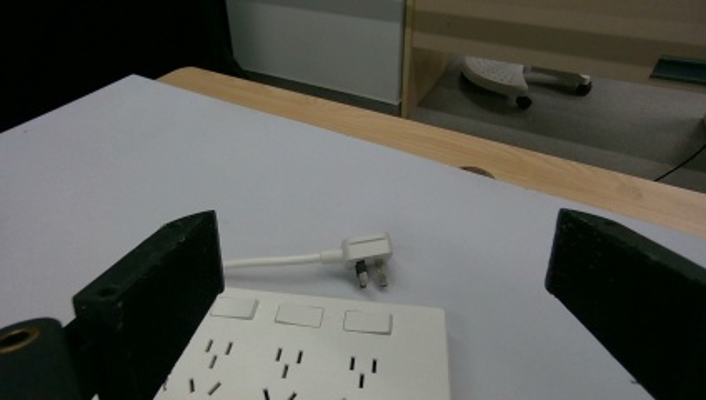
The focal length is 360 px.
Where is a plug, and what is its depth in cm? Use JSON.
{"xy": [367, 249], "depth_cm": 26.0}
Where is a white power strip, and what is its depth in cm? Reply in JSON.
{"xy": [283, 345], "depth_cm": 21.7}
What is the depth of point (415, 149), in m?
0.439
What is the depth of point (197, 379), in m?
0.205
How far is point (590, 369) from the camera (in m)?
0.225
